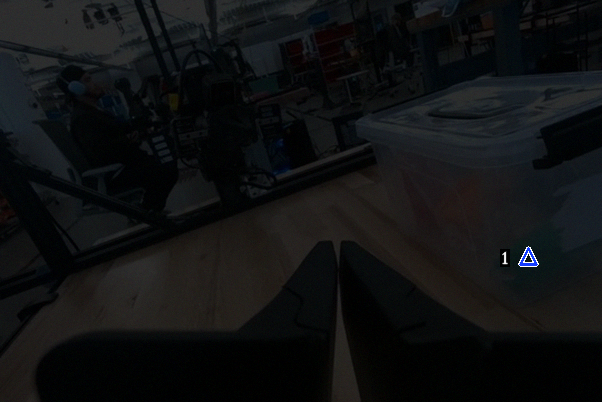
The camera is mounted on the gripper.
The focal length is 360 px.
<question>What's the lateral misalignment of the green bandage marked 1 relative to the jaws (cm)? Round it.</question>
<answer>18 right</answer>
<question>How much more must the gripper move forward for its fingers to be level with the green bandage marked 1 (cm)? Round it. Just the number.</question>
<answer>17</answer>
